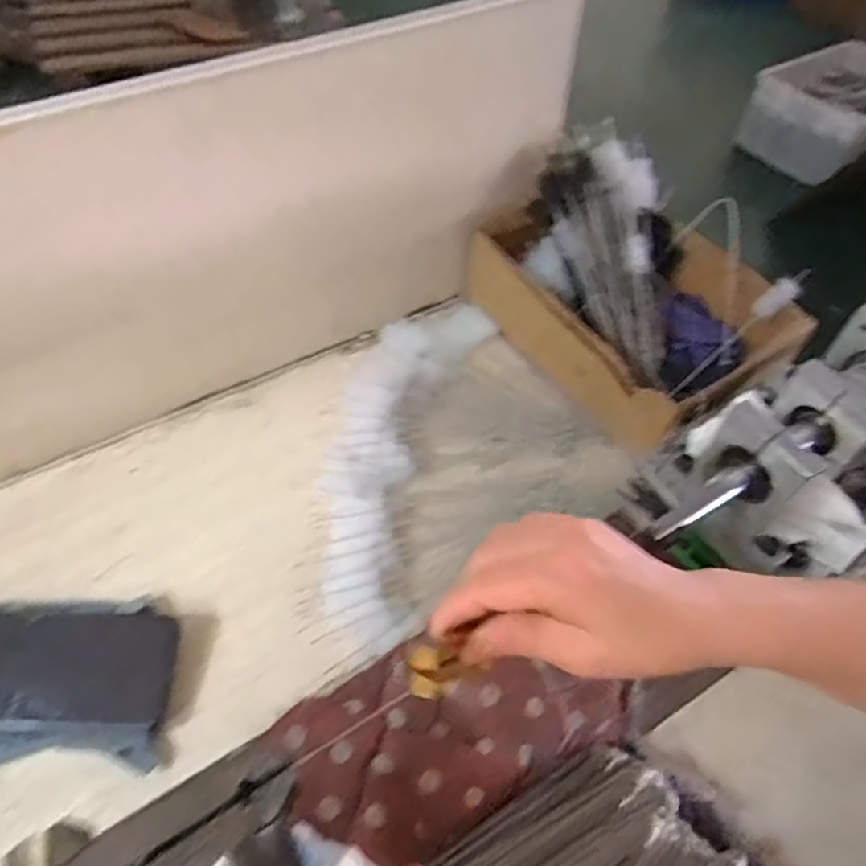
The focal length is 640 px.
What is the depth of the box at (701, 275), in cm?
61.0
